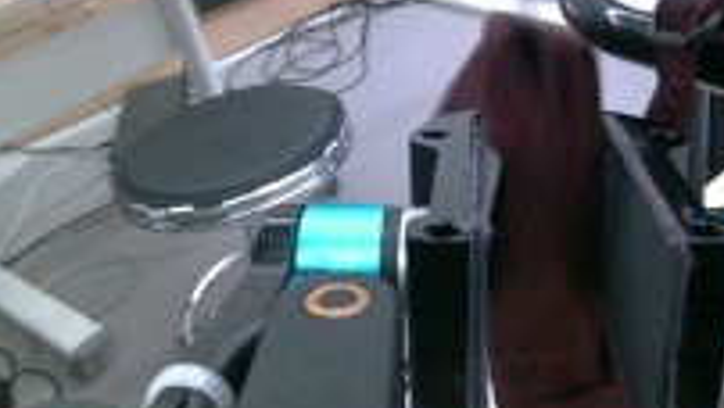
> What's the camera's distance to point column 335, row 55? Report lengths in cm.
230.6
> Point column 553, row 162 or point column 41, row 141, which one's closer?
point column 553, row 162
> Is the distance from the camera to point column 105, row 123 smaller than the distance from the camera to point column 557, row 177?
No
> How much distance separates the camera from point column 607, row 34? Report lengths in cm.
10.4
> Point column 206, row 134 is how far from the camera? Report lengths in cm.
107.8
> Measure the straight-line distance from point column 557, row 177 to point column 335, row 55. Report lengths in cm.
225.5
